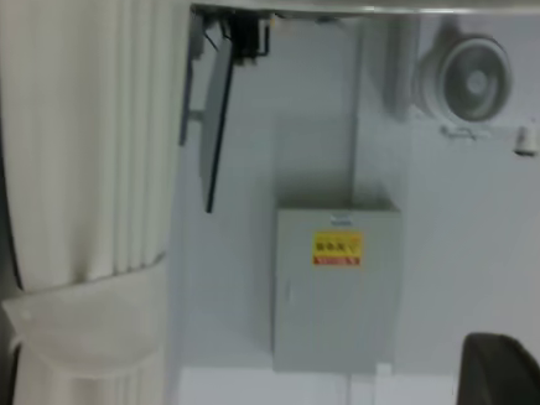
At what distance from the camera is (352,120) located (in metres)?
3.101

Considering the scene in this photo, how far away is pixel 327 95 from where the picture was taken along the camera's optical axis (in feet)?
10.130

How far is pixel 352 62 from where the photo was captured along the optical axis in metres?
3.059

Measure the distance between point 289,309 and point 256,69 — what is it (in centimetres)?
101.7

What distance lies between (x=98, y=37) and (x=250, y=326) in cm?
267.8

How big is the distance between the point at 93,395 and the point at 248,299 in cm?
250.3

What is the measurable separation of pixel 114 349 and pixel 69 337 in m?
0.049

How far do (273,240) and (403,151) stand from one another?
2.157 ft

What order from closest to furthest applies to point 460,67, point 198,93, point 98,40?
point 98,40 < point 198,93 < point 460,67

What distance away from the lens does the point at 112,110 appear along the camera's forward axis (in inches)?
27.90

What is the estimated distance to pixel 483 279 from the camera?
125.09 inches

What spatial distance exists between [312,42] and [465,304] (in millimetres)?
1259

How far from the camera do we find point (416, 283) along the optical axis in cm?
319.2

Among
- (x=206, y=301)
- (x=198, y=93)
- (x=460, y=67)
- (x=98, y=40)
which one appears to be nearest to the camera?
(x=98, y=40)

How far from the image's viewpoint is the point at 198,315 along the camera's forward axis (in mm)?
3282

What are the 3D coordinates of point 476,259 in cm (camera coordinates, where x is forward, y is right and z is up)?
(316.4, 85.2, -23.5)

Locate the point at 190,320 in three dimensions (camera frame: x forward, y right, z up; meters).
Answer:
(3.289, -0.348, -0.513)

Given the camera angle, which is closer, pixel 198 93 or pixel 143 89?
pixel 143 89

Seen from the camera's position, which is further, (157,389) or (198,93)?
(198,93)

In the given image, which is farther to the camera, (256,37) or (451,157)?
(451,157)

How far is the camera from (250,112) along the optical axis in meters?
3.113

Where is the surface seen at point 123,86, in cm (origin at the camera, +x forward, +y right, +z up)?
(71.6, -14.0, 11.2)

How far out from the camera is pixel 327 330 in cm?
323.0
